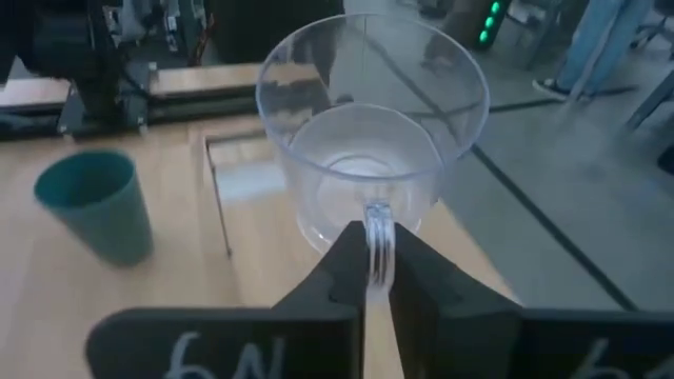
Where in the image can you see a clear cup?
[369, 136]

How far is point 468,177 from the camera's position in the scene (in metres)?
1.76

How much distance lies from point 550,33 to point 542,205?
80.26 inches

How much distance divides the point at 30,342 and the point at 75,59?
33.2 centimetres

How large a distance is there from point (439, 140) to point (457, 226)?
16.7cm

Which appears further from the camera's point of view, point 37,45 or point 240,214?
point 37,45

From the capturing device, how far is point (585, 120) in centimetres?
235.7

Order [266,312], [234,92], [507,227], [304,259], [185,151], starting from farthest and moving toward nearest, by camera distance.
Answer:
1. [507,227]
2. [234,92]
3. [185,151]
4. [304,259]
5. [266,312]

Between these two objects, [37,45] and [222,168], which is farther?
[37,45]

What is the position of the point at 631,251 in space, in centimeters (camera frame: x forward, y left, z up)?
(154.3, -133.9, -27.6)

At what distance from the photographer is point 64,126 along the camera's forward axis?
1.679 ft

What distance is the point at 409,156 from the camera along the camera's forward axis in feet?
0.54

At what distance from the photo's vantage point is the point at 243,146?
33.9cm

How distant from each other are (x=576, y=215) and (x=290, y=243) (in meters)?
1.84

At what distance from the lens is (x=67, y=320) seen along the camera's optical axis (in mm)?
352

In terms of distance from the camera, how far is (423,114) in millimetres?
157

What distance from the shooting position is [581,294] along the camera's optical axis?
134.0 cm

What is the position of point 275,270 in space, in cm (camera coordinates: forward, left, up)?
(26.1, 4.7, -6.0)
